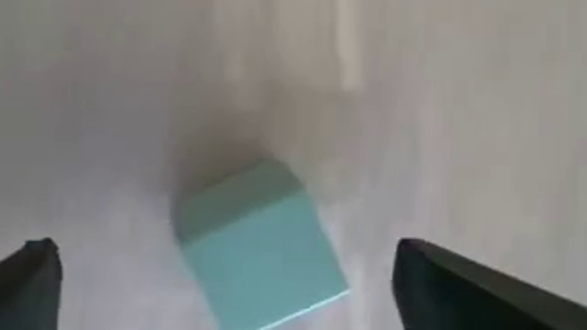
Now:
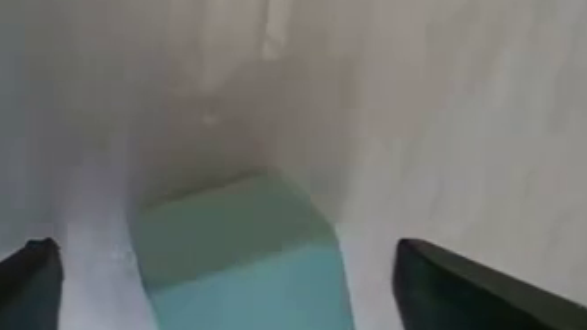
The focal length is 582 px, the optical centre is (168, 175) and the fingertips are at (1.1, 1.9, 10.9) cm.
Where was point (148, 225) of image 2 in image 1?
[183, 206]
